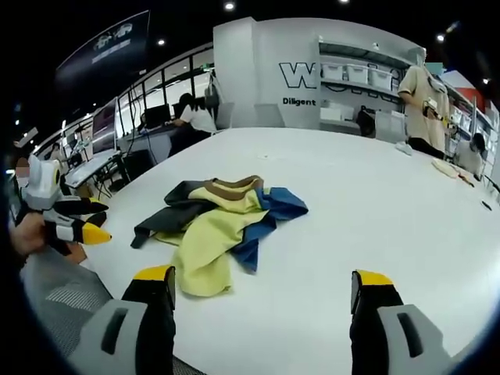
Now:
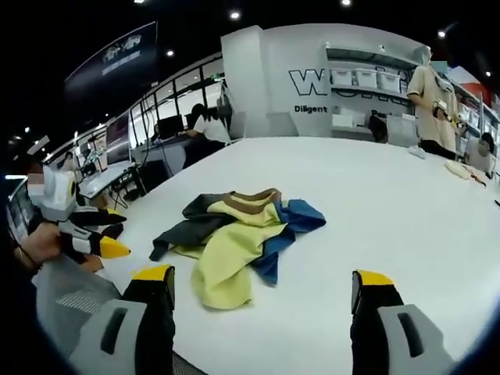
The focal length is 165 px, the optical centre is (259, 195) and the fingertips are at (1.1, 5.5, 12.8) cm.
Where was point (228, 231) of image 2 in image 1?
[209, 217]
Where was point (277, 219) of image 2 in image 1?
[258, 206]
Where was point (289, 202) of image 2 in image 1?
[270, 190]
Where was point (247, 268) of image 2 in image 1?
[226, 254]
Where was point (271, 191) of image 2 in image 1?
[253, 178]
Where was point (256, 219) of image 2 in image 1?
[237, 206]
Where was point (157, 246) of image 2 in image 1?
[138, 233]
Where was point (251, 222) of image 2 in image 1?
[233, 208]
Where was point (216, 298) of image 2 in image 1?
[194, 284]
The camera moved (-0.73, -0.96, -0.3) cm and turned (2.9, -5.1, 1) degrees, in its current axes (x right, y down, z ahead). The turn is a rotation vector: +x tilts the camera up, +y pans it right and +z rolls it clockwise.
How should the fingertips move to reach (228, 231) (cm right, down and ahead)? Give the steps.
Match in image 1: (209, 217)
Lens distortion: small
Corrected for the turn = (209, 217) rotated by (-2.9, 5.1, -1) degrees = (225, 226)
Parallax in y = 226 - 231 = -5 px, too small to triangulate
Depth ≈ 27.2 cm
Right of the camera ≈ -5.2 cm
Down from the camera ≈ 6.1 cm
From the fingertips = (right, down, depth) - fingertips = (-5.2, 6.1, 27.2) - (1.1, 5.5, 12.8) = (-6.3, 0.6, 14.4) cm
Between the fingers? no
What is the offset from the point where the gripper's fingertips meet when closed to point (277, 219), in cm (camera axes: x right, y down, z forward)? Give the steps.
Match in image 1: (258, 206)
Lens distortion: small
Corrected for the turn = (258, 206) rotated by (-2.9, 5.1, -1) degrees = (273, 214)
Parallax in y = 214 - 219 = -5 px, too small to triangulate
Depth ≈ 28.6 cm
Right of the camera = (x - centre x) * depth / focal length = (277 - 259) * 28.6 / 165 = 3.1 cm
Down from the camera = (y - centre y) * depth / focal length = (219 - 195) * 28.6 / 165 = 4.2 cm
From the fingertips = (right, down, depth) - fingertips = (3.1, 4.2, 28.6) - (1.1, 5.5, 12.8) = (2.0, -1.3, 15.8) cm
Between the fingers? no
